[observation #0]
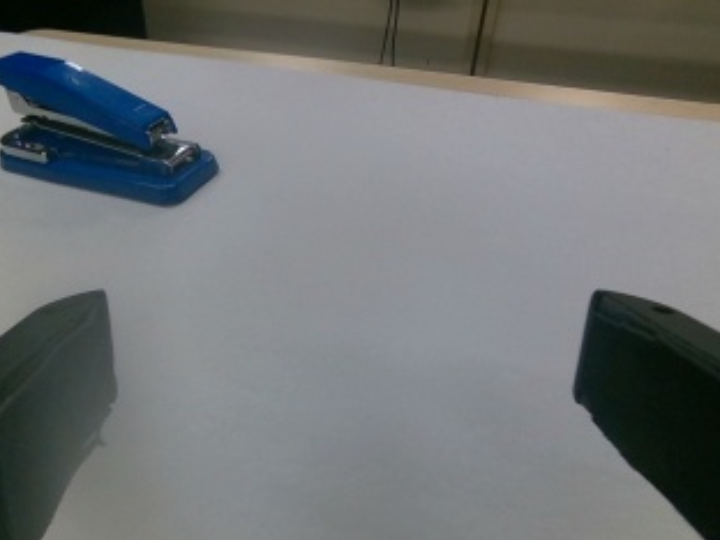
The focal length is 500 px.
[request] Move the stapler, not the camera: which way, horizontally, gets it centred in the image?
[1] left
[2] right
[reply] [2] right
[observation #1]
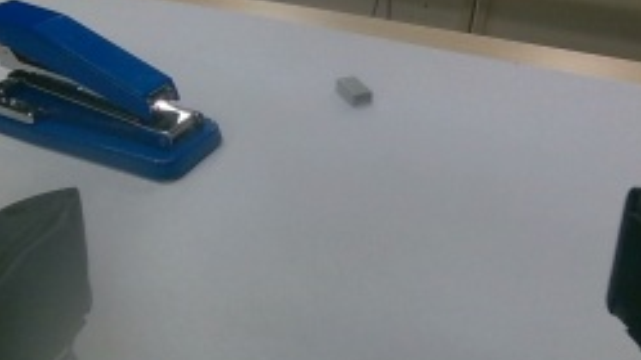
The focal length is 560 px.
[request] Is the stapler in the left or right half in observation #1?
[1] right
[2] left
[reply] [2] left
